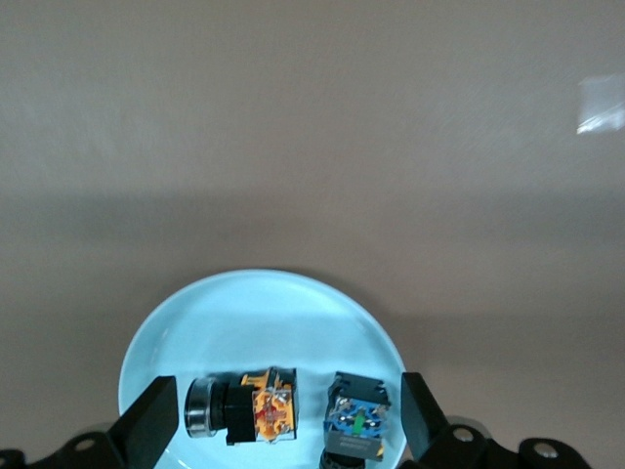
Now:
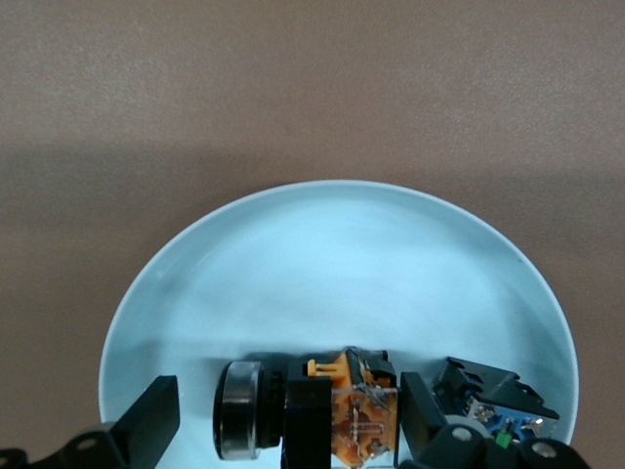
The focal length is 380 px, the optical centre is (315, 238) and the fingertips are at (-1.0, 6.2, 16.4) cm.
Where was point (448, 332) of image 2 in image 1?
[335, 357]
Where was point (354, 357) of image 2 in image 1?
[274, 372]
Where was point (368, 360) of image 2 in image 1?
[282, 374]
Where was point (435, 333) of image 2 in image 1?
[328, 357]
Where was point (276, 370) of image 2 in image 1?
[223, 382]
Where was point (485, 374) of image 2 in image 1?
[356, 381]
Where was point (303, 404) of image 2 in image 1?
[236, 401]
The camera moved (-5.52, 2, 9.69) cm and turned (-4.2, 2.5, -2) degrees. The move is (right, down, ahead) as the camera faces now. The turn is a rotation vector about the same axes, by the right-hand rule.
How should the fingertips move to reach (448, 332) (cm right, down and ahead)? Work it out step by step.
Match in image 1: (335, 357)
Lens distortion: small
Without the rotation = (335, 357) rotated by (4.2, -2.5, 2) degrees = (315, 327)
Shift in x = 315 − 448 = -133 px
Pixels from centre = 315 − 315 = 0 px
Depth = (focal length × move right − pixels from centre × move ahead) ÷ shift = (380 × (-5.52) − 0 × 9.69) ÷ (-133) = (-2097.6 − 0) ÷ (-133) = -2097.6 ÷ (-133) = 15.8 cm
Right of the camera = (x − centre x) × depth ÷ focal length = (448 − 315) × 15.8 ÷ 380 = 5.5 cm
Down from the camera = (y − centre y) × depth ÷ focal length = (332 − 238) × 15.8 ÷ 380 = 3.9 cm
From the fingertips = (right, down, depth) − fingertips = (5.5, 3.9, 15.8) − (-1.0, 6.2, 16.4) = (6.5, -2.3, -0.6) cm
Between the fingers? no
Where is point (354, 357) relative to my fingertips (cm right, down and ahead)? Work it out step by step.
Match in image 1: (274, 372)
Lens distortion: small
Without the rotation = (274, 372) rotated by (4.2, -2.5, 2) degrees = (254, 340)
Shift in x = 254 − 354 = -100 px
Pixels from centre = 254 − 315 = -61 px
Depth = (focal length × move right − pixels from centre × move ahead) ÷ shift = (380 × (-5.52) − (-61) × 9.69) ÷ (-100) = (-2097.6 − (-591.09)) ÷ (-100) = -1506.51 ÷ (-100) = 15.1 cm
Right of the camera = (x − centre x) × depth ÷ focal length = (354 − 315) × 15.1 ÷ 380 = 1.5 cm
Down from the camera = (y − centre y) × depth ÷ focal length = (357 − 238) × 15.1 ÷ 380 = 4.7 cm
From the fingertips = (right, down, depth) − fingertips = (1.5, 4.7, 15.1) − (-1.0, 6.2, 16.4) = (2.5, -1.5, -1.3) cm
Between the fingers? maybe
